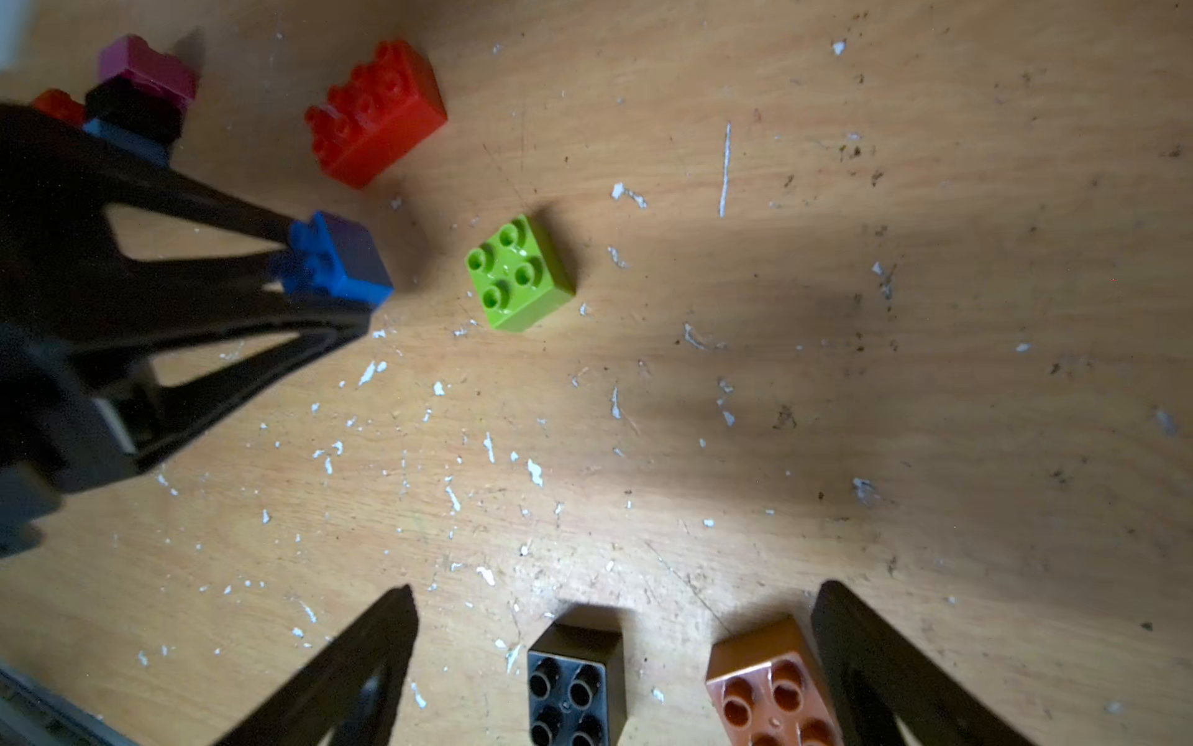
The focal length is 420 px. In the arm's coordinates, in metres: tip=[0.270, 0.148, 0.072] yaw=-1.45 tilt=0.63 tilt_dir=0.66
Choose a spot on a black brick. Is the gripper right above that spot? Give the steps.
Black brick: pixel (575, 685)
Spot straight below the gripper: (665, 527)
Error right in the image ~ -0.027 m
Error up in the image ~ -0.047 m
Image right, in the arm's axes = (cos(yaw), sin(yaw)) = (cos(-1.45), sin(-1.45)) = (0.121, -0.993)
Image up, in the arm's axes = (-sin(yaw), cos(yaw)) = (0.993, 0.121)
Move = error right * image right + error up * image up = -0.027 * (0.121, -0.993) + (-0.047) * (0.993, 0.121) = (-0.050, 0.021) m
New position = tip + move = (0.270, 0.148) + (-0.050, 0.021) = (0.220, 0.169) m
Distance to move = sqrt((-0.050)**2 + 0.021**2) = 0.054 m
Lined up (within 0.02 m)? 0.054 >= 0.02, so no
